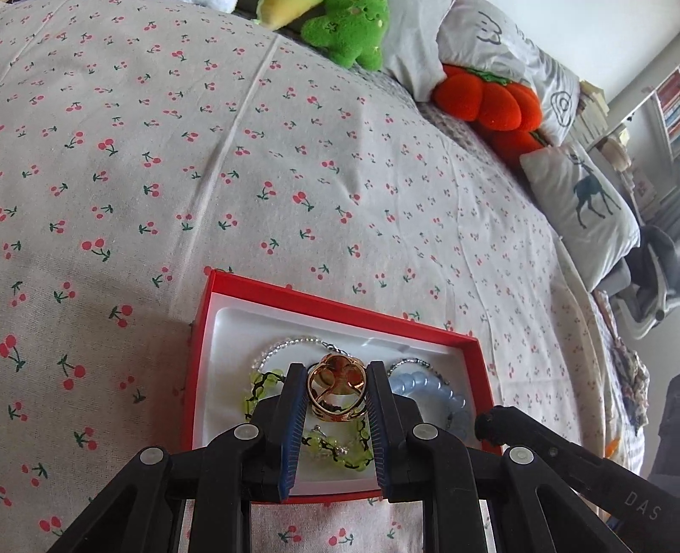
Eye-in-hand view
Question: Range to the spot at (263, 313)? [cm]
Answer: 14.6 centimetres.

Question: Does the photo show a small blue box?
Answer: No.

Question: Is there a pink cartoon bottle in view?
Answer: No.

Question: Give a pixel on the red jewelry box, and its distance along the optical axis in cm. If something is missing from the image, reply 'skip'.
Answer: (340, 313), 16.0 centimetres

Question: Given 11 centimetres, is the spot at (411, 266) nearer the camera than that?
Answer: No.

